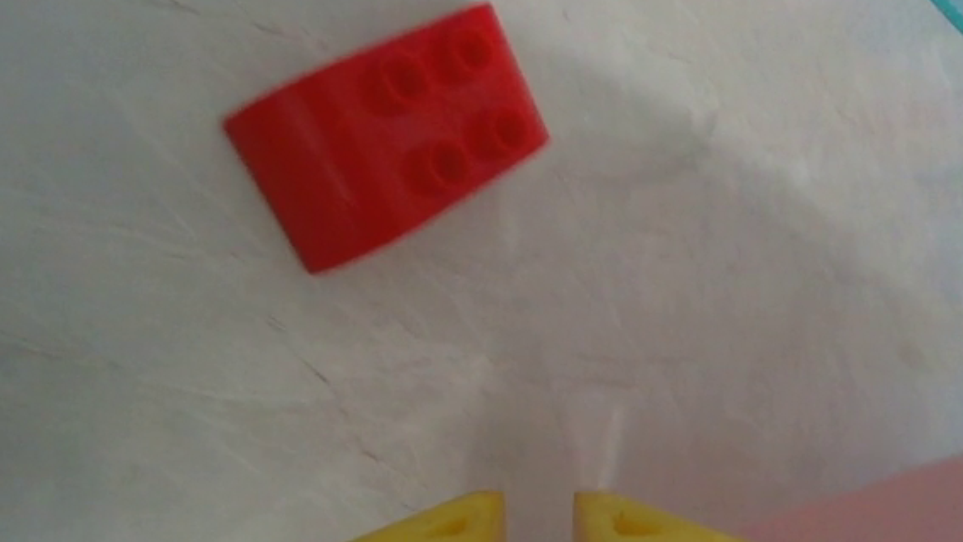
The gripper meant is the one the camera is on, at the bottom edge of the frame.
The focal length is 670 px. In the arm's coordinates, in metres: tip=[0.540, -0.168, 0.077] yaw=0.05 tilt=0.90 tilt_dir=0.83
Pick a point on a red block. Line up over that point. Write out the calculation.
Red block: at (388, 136)
Where the gripper would land: (366, 481)
Offset right in the image ≈ -0.008 m (measured in the arm's xy plane; from this camera angle, the point appears right of the landing spot)
Offset up in the image ≈ 0.062 m
Image right, in the arm's axes = (cos(yaw), sin(yaw)) = (cos(0.05), sin(0.05)) = (0.999, 0.050)
Image up, in the arm's axes = (-sin(yaw), cos(yaw)) = (-0.050, 0.999)
Move = offset right × image right + offset up × image up = -0.008 × (0.999, 0.050) + 0.062 × (-0.050, 0.999) = (-0.011, 0.062) m
Target = tip + move = (0.540, -0.168) + (-0.011, 0.062) = (0.529, -0.106) m
Length of the move = √((-0.011)² + 0.062²) = 0.063 m
Lined up to begin with (within 0.02 m)? 0.063 ≥ 0.02, so no
